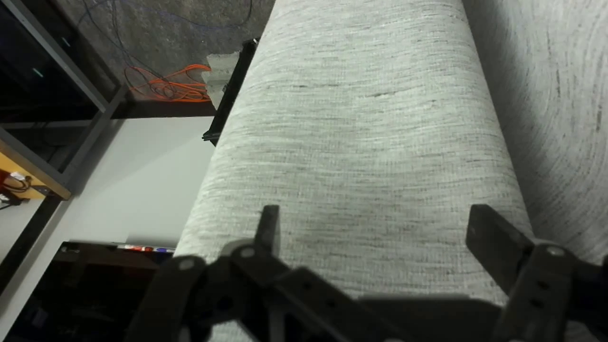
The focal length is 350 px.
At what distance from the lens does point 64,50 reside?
2021mm

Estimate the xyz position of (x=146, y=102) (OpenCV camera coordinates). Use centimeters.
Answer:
(-108.9, -47.8, 237.9)

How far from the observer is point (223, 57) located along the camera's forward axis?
1.921m

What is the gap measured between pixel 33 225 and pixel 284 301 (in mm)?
2267

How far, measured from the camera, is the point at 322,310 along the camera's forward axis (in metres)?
0.083

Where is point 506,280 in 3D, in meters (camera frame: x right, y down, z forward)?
(0.074, 0.040, 0.130)

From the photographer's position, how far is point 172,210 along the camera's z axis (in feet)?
5.832

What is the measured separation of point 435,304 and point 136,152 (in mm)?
2265

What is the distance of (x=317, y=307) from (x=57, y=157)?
250.7 cm

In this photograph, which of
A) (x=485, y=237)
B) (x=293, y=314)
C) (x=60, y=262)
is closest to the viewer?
(x=293, y=314)

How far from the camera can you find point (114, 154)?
212.0 centimetres

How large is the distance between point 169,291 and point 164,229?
1.765 meters

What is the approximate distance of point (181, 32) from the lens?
1.910m

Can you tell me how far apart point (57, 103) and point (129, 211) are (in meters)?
1.023

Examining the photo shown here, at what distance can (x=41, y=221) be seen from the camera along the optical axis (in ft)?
6.118

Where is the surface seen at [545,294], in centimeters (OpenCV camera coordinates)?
(6.0, 3.1, 8.8)

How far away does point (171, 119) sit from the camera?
2211 millimetres

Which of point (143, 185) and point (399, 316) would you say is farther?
point (143, 185)

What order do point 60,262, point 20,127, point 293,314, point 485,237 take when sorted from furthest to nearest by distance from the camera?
point 20,127 > point 60,262 > point 485,237 > point 293,314

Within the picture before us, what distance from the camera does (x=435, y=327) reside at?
3.37 inches

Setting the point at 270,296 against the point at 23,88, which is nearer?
the point at 270,296

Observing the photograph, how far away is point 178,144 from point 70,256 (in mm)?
789
